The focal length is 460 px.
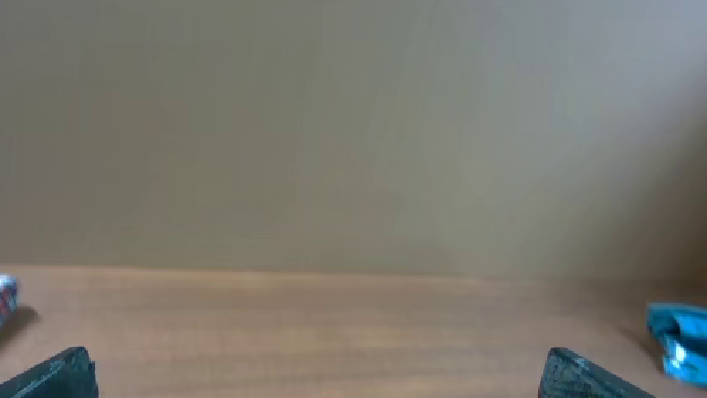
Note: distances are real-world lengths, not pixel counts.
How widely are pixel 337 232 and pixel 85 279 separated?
1.113 ft

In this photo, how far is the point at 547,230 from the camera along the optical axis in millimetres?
790

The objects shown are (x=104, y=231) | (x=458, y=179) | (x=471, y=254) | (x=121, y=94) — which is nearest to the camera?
(x=121, y=94)

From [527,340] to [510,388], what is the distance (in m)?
0.119

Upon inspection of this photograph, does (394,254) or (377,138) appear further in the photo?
(394,254)

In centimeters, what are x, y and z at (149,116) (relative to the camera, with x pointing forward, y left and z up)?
(54.1, 24.7, 9.9)

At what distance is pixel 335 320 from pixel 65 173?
14.82 inches

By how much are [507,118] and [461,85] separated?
9.6 cm

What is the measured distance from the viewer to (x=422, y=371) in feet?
1.675

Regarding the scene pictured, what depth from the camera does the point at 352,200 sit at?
66.1 centimetres

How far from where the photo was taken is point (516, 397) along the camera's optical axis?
1.640 ft

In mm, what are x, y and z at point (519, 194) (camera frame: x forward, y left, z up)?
(745, -261, 6)

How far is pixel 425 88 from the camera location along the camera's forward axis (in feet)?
2.078

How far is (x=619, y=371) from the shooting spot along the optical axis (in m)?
0.590

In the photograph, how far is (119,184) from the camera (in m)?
0.557

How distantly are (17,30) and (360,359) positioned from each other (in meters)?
0.517

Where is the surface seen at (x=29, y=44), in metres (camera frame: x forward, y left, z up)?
(0.478, 0.354, 0.169)

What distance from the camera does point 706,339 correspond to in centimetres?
62.6

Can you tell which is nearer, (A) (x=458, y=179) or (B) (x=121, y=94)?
(B) (x=121, y=94)

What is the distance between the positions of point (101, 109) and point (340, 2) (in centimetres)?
31.3

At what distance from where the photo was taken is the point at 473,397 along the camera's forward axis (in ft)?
1.593

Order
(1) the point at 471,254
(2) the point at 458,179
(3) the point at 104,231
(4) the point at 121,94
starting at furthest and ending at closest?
(1) the point at 471,254 → (2) the point at 458,179 → (3) the point at 104,231 → (4) the point at 121,94
